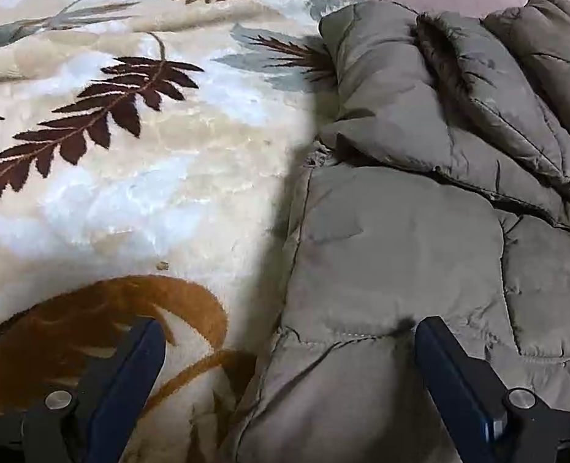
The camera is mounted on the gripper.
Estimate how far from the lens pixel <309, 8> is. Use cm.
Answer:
around 33.7 centimetres
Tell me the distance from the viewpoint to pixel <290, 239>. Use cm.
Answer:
around 14.9 centimetres
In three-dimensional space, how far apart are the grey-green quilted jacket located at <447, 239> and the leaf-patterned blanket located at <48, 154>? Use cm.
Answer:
around 20.3 centimetres
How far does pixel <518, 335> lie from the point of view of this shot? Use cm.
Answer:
around 13.0 centimetres
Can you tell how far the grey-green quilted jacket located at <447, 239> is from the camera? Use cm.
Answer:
around 14.9 centimetres
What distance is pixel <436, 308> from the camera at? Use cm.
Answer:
around 12.7 centimetres
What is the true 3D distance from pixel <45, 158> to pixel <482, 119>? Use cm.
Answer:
around 22.6 centimetres
